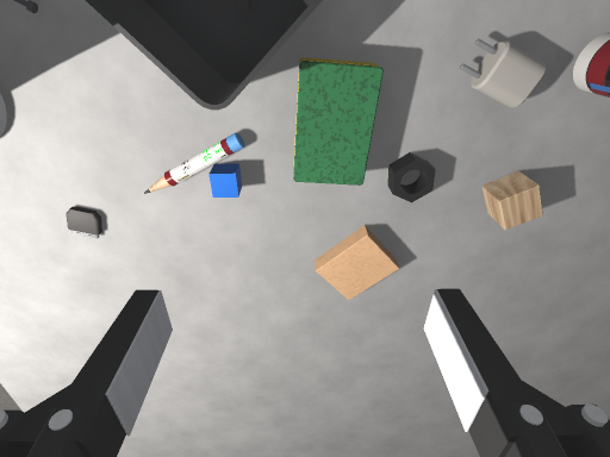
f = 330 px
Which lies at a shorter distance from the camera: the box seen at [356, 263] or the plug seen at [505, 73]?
the plug
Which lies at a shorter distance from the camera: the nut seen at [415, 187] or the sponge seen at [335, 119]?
the sponge
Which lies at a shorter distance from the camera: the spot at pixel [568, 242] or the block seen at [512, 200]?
the block seen at [512, 200]
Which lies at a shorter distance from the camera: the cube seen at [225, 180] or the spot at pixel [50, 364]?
the cube seen at [225, 180]
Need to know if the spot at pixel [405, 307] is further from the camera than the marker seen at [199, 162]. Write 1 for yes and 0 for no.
1
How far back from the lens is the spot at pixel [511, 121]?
30.7 cm
